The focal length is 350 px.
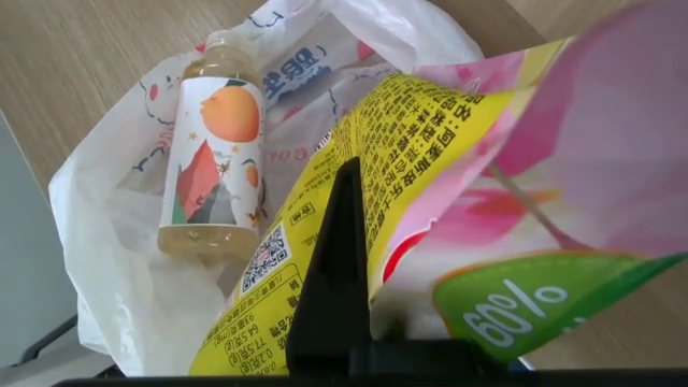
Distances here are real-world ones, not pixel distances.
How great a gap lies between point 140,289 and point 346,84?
0.708 feet

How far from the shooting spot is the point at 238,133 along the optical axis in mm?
239

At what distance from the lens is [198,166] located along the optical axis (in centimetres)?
22.6

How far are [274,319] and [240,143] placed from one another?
0.517 feet

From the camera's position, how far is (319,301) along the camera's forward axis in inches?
2.95

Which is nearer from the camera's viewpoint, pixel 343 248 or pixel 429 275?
pixel 429 275

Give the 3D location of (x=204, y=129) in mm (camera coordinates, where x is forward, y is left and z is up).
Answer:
(235, 92, 43)

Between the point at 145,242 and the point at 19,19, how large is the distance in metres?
0.273

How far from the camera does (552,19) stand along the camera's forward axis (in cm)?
35.3

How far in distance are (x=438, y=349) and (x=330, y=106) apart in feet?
0.840

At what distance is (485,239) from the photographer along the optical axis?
5.1cm

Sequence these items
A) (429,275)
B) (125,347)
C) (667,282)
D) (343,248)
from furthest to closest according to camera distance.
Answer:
(667,282) → (125,347) → (343,248) → (429,275)

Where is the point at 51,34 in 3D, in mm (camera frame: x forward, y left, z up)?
(319, 267, 146)

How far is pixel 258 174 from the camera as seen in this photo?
0.245 meters

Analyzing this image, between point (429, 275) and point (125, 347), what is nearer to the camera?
point (429, 275)

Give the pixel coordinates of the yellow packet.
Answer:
(429,140)

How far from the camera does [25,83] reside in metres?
0.301

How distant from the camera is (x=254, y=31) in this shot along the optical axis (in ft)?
0.992
